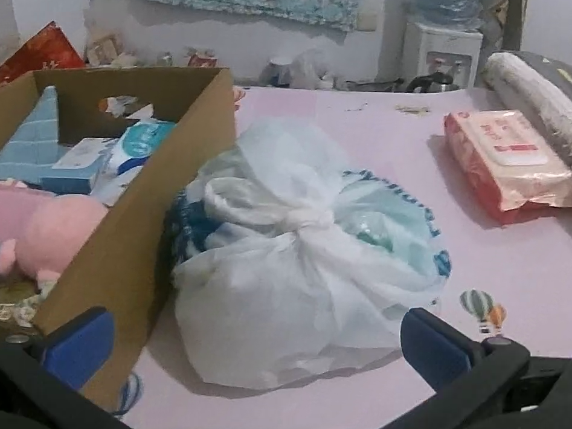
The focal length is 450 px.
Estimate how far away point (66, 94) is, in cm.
55.2
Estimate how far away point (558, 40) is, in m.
1.590
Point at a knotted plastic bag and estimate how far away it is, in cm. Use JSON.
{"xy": [297, 250], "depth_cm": 28.7}
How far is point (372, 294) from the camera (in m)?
0.285
